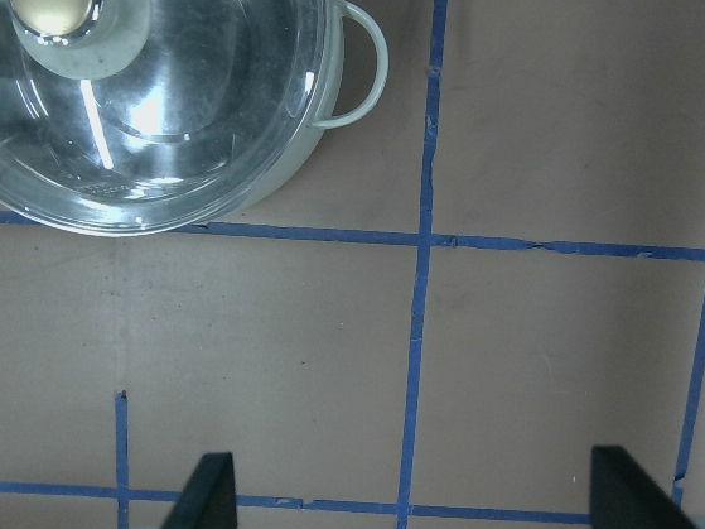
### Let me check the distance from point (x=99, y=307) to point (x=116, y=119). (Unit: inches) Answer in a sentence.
The segment joining point (x=99, y=307) and point (x=116, y=119) has a length of 7.5 inches.

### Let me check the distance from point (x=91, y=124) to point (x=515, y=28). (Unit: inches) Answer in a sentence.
The segment joining point (x=91, y=124) and point (x=515, y=28) has a length of 12.1 inches.

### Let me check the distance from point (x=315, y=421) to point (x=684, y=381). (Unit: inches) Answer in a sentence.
The segment joining point (x=315, y=421) and point (x=684, y=381) has a length of 12.3 inches.

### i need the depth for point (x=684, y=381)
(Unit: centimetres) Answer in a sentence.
The range from the camera to point (x=684, y=381) is 48.2 centimetres.

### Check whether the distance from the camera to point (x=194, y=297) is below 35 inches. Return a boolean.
true

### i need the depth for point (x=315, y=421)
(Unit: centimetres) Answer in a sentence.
The z-distance from the camera to point (x=315, y=421) is 50.1 centimetres.

